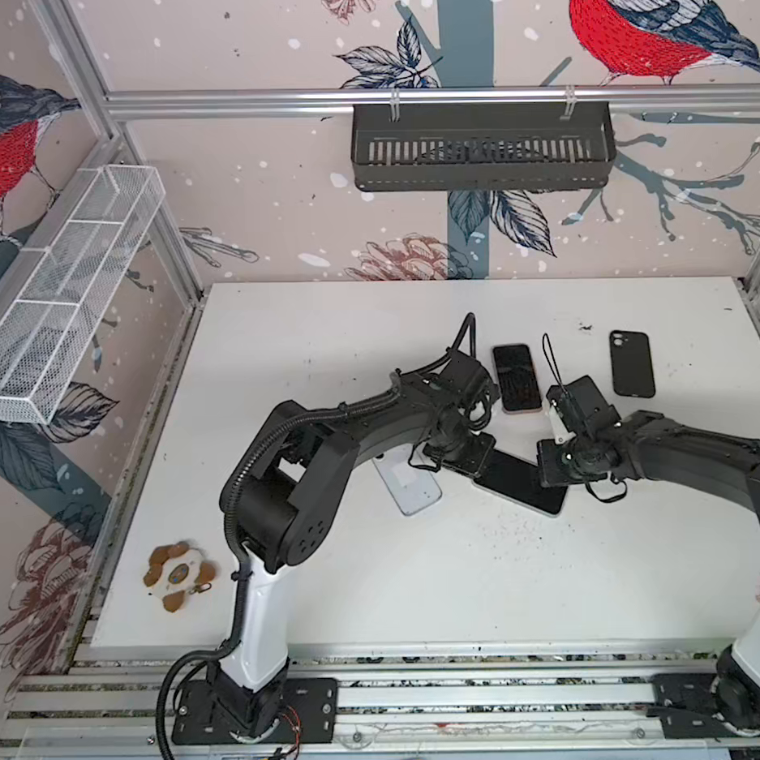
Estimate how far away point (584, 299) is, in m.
1.211
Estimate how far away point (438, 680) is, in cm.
78.0
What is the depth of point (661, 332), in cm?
116.3
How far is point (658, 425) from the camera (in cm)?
68.9
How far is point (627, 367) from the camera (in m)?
1.105
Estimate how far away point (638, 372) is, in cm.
108.9
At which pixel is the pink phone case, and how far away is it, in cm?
(520, 385), 108.5 cm
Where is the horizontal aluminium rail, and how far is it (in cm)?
(488, 97), 97.2 cm
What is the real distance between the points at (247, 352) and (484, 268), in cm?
51.0
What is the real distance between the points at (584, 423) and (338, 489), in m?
0.353
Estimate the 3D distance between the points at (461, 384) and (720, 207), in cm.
68.5
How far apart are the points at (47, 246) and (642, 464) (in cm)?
80.7
